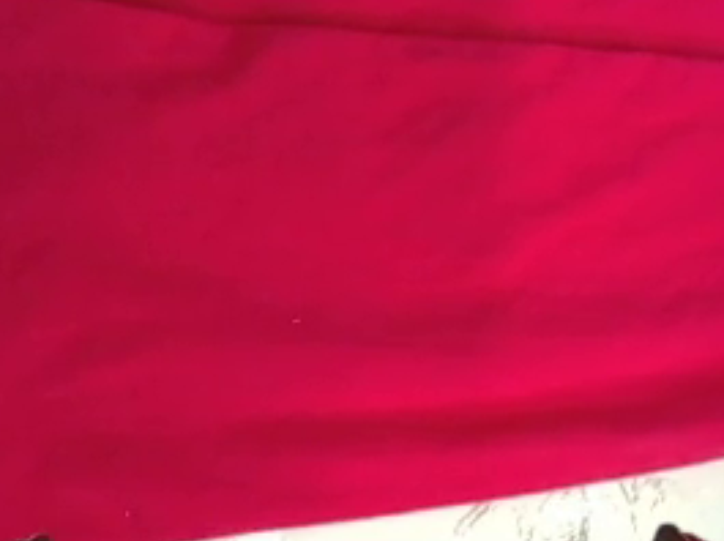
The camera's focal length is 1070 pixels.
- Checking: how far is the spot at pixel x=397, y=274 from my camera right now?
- 11.2 in
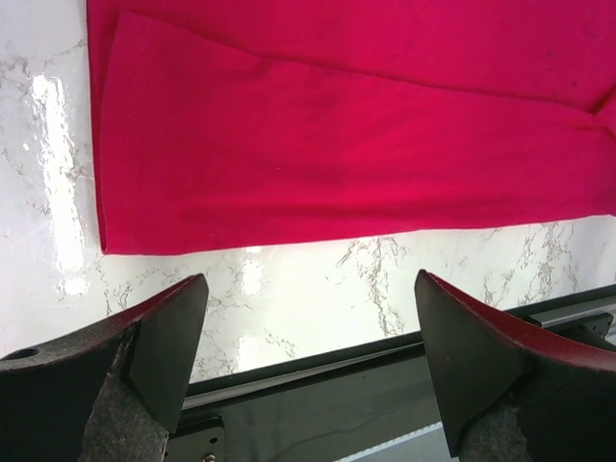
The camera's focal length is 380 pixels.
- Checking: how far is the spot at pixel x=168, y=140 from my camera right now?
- 9.1 in
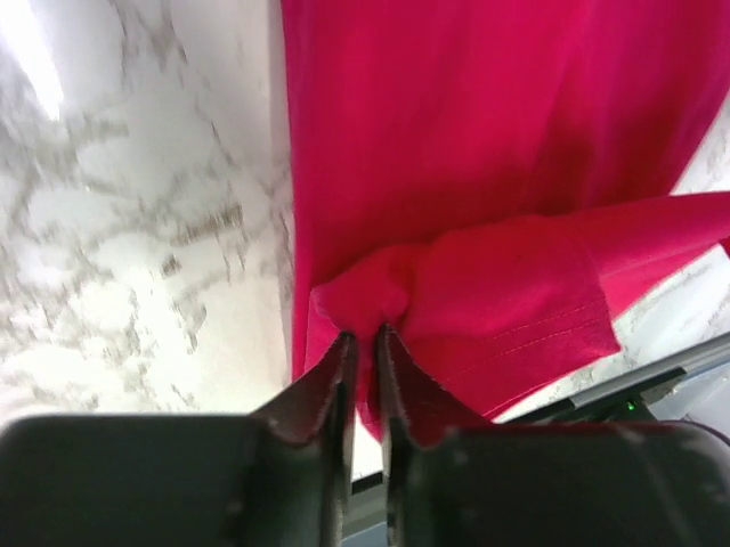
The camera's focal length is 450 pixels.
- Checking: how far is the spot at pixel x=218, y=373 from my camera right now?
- 8.2 in
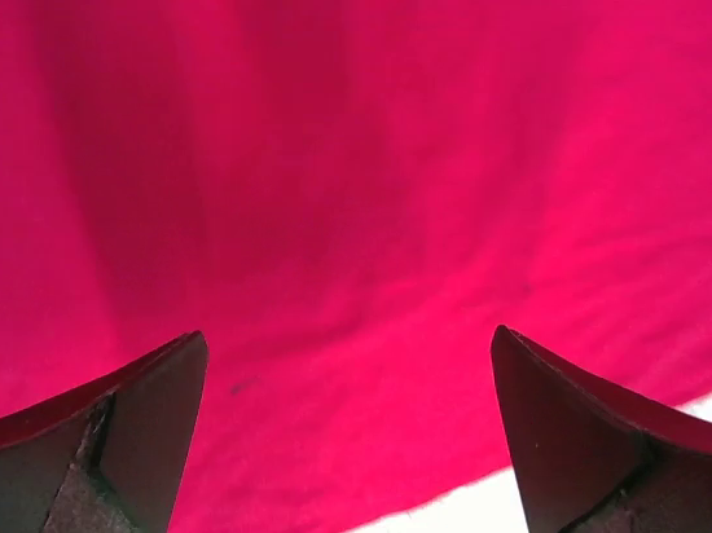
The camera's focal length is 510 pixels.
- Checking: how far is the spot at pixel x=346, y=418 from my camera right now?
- 7.9 in
